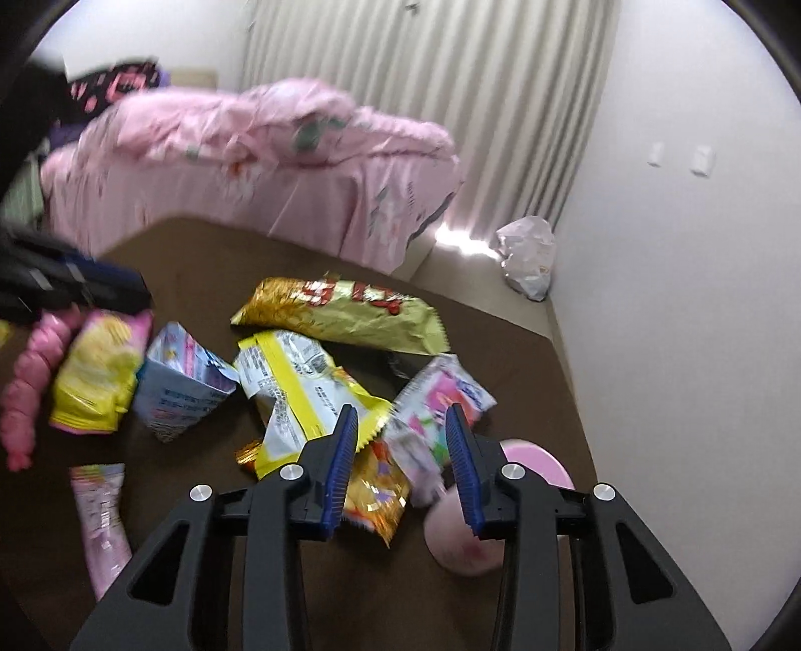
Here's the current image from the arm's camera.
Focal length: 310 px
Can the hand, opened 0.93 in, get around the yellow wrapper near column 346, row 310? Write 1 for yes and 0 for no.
0
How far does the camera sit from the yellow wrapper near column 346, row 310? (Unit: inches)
8.2 in
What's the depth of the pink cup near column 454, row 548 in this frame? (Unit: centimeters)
11.9 cm
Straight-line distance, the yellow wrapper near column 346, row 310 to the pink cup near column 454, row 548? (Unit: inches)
6.3 in
